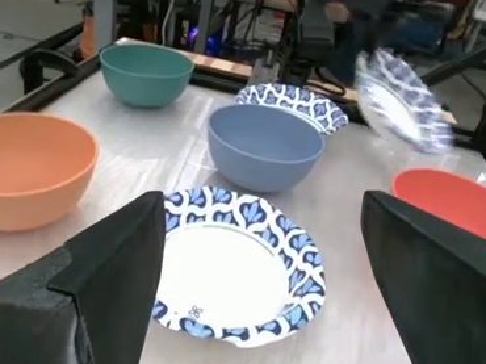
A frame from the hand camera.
How far forward until the jaws are level with the blue-patterned bowl located at <242, 280>? No need to be exact.
About 9 inches
Point the gripper at the blue-patterned bowl located at <242, 280>: going by the camera picture, up or down?
Down
